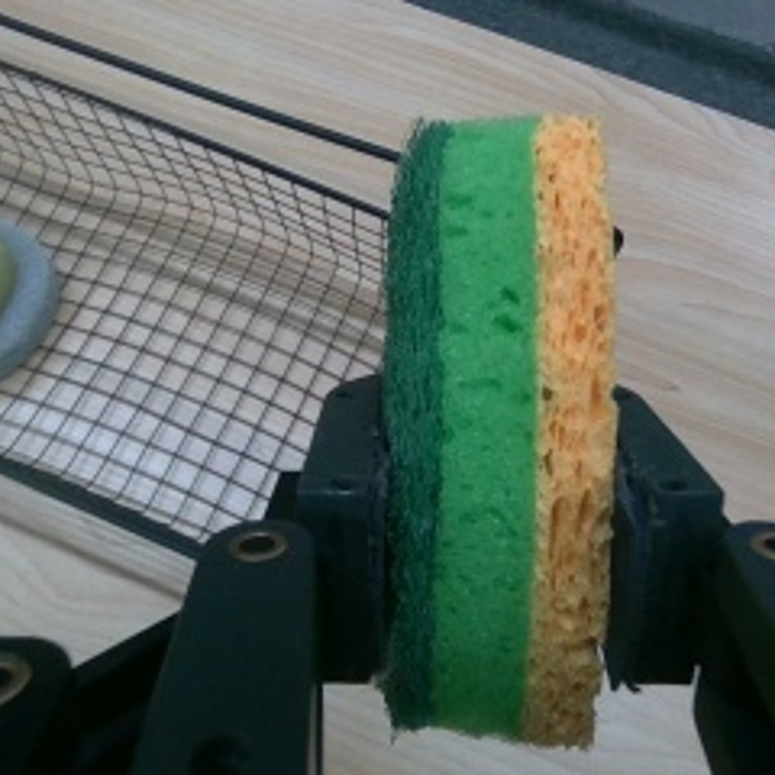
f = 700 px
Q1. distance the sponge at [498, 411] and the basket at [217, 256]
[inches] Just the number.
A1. 11.6

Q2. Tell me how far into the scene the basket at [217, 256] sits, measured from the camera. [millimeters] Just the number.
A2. 344

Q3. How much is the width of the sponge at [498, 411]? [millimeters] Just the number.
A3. 26

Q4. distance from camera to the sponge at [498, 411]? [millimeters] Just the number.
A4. 77

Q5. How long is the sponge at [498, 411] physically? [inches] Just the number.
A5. 2.9

